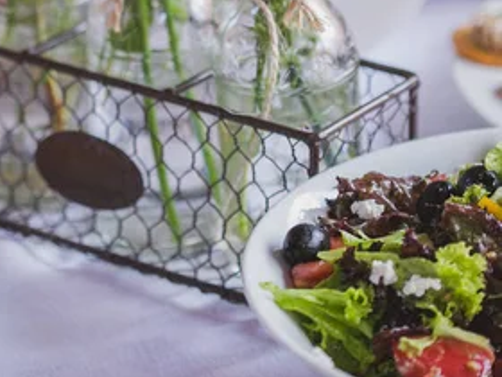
<question>Looking at this picture, how long is the oval label tag on crate seen at (88, 171)? I need it in centimeters.</question>
<answer>4.6</answer>
<question>The metal wire crate seen at (103, 149) is how far from the camera? I need it in centimeters.</question>
<answer>94.1</answer>
<question>Tell me: the red tomato slice seen at (450, 367) or the clear glass bottle seen at (158, 56), which is nearer the camera?</question>
<answer>red tomato slice</answer>
